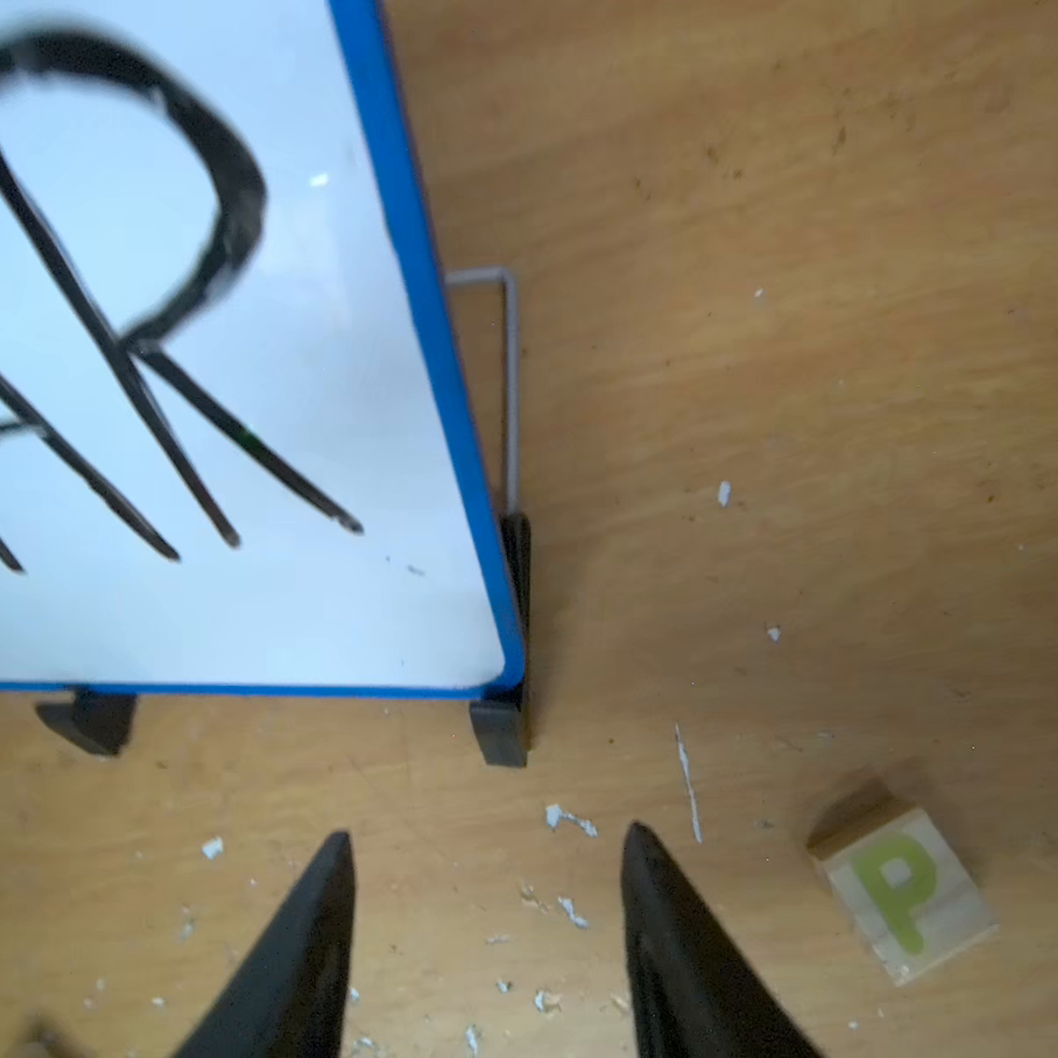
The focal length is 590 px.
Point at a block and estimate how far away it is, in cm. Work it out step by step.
Position in the image: (897, 875)
Endpoints: (854, 920), (955, 855)
Size in the image = sqrt((955 - 854)^2 + (920 - 855)^2) = 120 px
Actual size: about 3.1 cm
Distance = focal length * actual size / size in the image = 590 * 3.1 / 120 = 15.2 cm
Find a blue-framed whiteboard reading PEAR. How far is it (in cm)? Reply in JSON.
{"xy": [44, 413], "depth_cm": 12.5}
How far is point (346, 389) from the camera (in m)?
0.111
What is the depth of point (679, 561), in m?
0.198
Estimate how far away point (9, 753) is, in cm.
22.8
